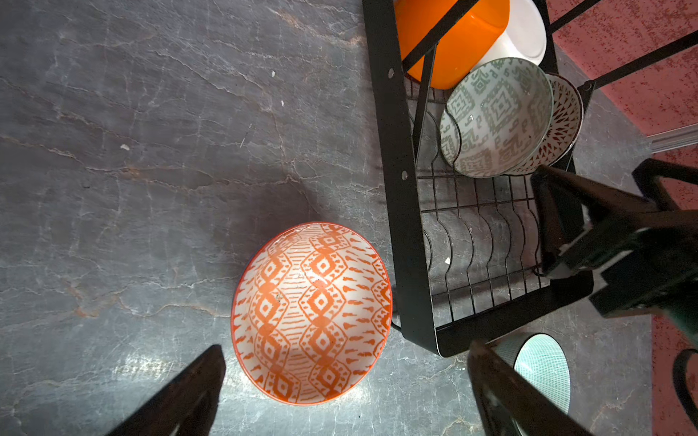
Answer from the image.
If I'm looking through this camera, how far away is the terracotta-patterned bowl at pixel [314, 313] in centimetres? Approximately 21.8 centimeters.
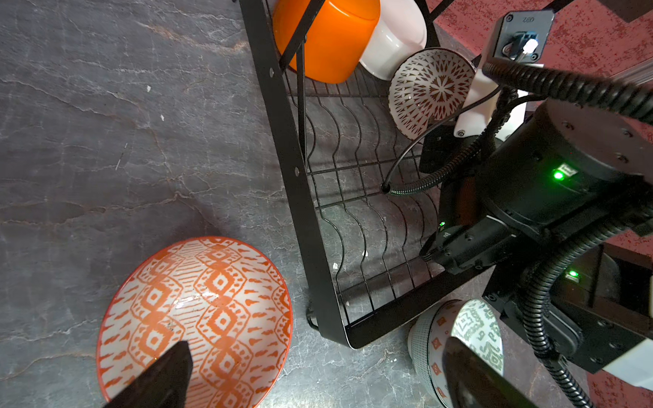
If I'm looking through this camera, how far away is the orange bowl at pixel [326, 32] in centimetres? Approximately 26.2 centimeters.
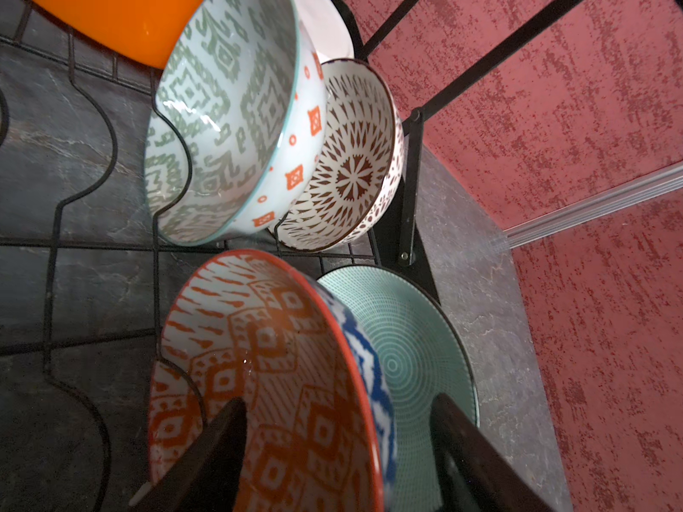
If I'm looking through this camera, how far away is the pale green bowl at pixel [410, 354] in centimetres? Approximately 15.4 centimeters.
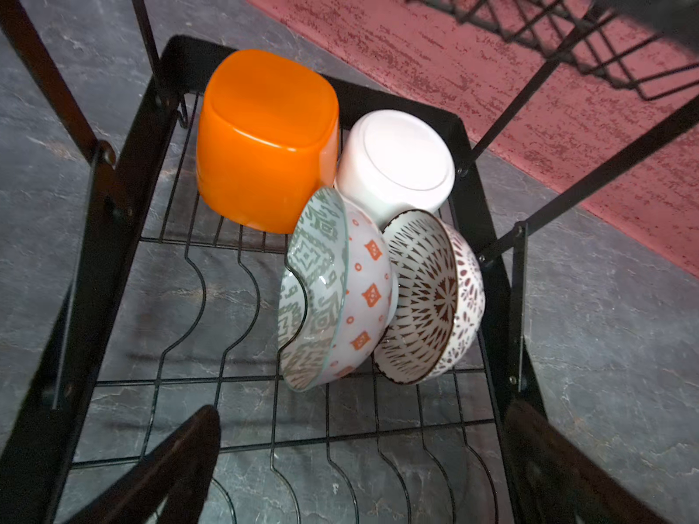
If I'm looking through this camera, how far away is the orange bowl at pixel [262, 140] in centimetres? Approximately 18.3 centimeters.
